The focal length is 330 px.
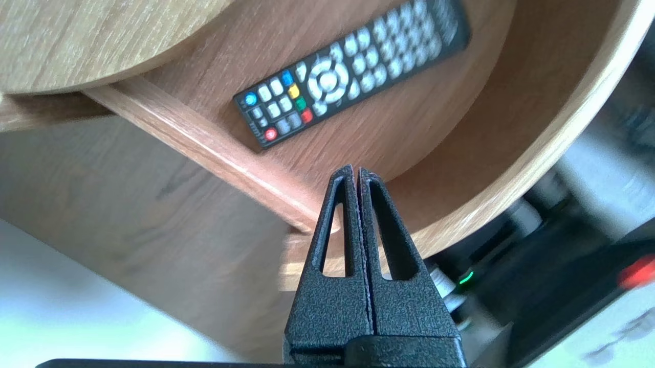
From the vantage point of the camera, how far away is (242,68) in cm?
26.8

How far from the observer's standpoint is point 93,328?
0.76 metres

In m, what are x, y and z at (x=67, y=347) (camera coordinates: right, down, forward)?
(-0.548, 0.337, 0.691)

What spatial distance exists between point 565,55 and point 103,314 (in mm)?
1007

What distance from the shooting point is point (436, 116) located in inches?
11.36

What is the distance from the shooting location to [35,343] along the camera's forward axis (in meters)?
0.66

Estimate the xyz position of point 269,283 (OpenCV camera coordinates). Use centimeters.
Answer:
(-16.3, 26.8, 92.9)

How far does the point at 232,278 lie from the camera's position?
3.027 feet

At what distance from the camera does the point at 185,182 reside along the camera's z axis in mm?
840

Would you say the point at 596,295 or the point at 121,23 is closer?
the point at 121,23

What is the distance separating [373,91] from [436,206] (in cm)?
10.2

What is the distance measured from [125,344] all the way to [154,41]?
0.86m

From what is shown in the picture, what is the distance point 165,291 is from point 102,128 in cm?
46.5

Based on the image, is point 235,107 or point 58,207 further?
point 58,207

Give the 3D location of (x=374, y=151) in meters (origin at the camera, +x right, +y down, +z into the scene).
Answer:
(0.042, -0.033, 0.294)

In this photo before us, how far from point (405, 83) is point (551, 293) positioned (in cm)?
22.8

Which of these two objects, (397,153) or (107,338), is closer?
(397,153)

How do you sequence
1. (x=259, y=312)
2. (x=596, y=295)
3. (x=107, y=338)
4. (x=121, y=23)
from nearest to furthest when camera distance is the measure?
1. (x=121, y=23)
2. (x=596, y=295)
3. (x=107, y=338)
4. (x=259, y=312)

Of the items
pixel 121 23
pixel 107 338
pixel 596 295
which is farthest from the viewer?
pixel 107 338

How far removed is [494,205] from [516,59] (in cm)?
12.9

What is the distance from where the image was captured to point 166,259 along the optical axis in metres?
0.90

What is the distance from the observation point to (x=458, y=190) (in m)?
0.22

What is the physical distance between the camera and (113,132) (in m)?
0.80
